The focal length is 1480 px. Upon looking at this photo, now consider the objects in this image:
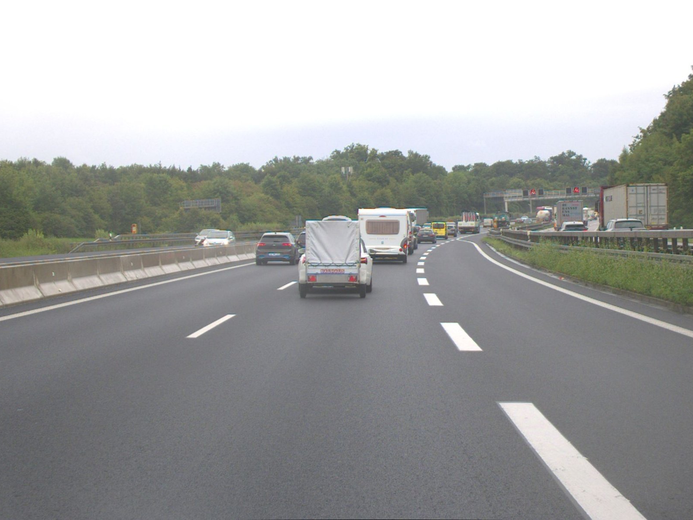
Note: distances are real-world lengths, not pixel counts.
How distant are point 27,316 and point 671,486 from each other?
63.5 feet

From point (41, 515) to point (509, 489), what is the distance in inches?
109

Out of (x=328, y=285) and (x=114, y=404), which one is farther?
(x=328, y=285)

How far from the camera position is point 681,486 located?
904cm

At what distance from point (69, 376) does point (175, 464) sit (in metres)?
6.24

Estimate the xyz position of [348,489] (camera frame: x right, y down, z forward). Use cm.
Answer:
(1, 138, 902)

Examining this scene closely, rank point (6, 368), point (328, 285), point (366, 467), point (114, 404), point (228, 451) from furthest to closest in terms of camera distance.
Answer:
point (328, 285), point (6, 368), point (114, 404), point (228, 451), point (366, 467)

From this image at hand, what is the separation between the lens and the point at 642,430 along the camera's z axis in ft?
37.8

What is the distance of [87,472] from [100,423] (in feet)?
7.91

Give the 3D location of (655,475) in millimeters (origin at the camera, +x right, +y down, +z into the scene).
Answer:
(1986, 1370, 9502)

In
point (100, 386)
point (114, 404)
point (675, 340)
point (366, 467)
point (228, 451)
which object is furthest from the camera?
point (675, 340)

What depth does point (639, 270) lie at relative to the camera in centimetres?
3755

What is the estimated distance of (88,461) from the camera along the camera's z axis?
10.1m

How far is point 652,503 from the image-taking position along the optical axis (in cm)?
857

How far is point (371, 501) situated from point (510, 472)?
1357 millimetres

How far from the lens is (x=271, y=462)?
9.93 meters

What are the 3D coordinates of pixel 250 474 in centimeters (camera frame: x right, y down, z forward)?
(-61, 136, 950)

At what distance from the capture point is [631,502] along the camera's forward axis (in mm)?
8487

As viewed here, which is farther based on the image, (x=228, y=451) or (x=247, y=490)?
(x=228, y=451)

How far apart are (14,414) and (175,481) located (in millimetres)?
3572

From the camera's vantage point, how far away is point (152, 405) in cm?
1313

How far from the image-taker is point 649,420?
482 inches
